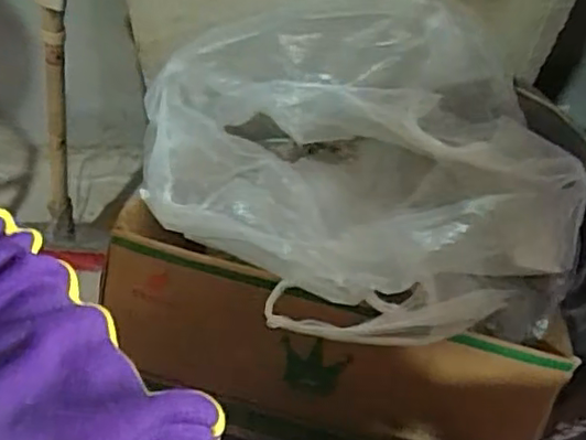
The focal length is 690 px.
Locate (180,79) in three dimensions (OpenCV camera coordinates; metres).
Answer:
(-0.111, -0.138, 0.689)

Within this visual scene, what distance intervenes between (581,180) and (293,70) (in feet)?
0.94

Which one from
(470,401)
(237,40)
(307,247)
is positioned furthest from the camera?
(237,40)

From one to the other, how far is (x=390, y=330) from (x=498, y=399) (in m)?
0.14

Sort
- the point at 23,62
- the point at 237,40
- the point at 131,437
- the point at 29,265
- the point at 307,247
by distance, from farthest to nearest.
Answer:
the point at 23,62
the point at 237,40
the point at 307,247
the point at 29,265
the point at 131,437

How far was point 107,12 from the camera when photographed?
38.02 inches

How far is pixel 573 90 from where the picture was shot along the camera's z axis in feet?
4.06

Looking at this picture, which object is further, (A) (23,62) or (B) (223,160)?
(A) (23,62)

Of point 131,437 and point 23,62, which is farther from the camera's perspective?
point 23,62

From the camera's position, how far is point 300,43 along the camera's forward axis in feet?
2.19

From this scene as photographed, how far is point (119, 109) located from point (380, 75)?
611 mm

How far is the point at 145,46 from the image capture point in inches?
28.96

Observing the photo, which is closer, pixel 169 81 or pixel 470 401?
pixel 470 401

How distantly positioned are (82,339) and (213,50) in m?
0.45

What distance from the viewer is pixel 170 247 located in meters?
0.61

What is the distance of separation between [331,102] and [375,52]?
0.07m

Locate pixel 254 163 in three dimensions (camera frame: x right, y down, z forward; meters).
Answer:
(-0.035, -0.052, 0.640)

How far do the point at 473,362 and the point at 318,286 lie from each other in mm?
162

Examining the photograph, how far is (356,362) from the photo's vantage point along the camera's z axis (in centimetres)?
60.9

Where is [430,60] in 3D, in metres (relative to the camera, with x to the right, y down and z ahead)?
(0.137, -0.158, 0.678)

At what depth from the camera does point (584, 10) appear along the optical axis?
118.3 centimetres

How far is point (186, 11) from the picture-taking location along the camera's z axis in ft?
2.26

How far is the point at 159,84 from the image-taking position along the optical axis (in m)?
0.70
